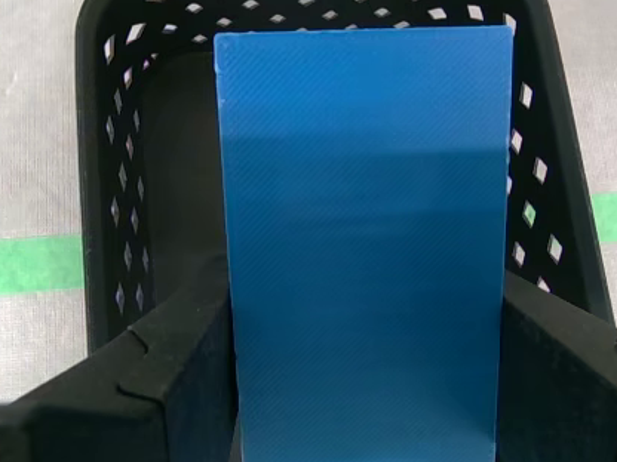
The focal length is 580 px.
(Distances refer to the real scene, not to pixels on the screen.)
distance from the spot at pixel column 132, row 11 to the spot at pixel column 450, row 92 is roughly 12.7 centimetres
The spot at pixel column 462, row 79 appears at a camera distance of 7.7 centimetres.
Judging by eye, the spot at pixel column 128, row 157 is 18.6 centimetres from the camera.
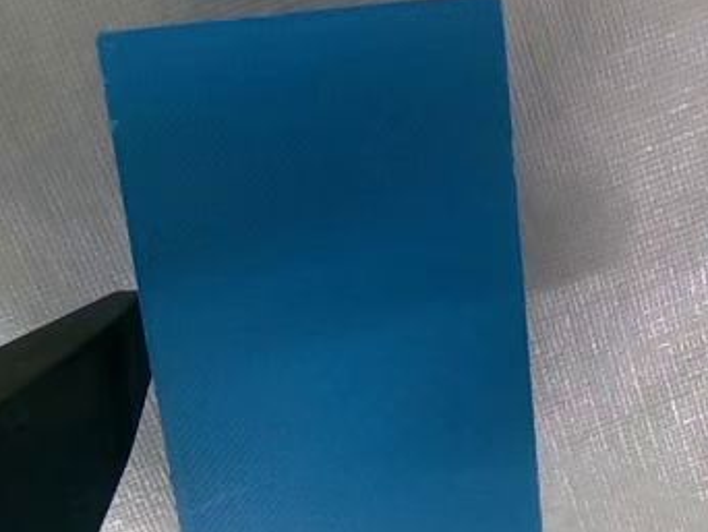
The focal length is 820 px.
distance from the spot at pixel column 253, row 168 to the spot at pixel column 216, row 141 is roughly 0.5 centimetres
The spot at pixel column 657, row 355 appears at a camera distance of 13.3 centimetres.
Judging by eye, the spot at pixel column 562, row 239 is 12.7 centimetres from the camera.
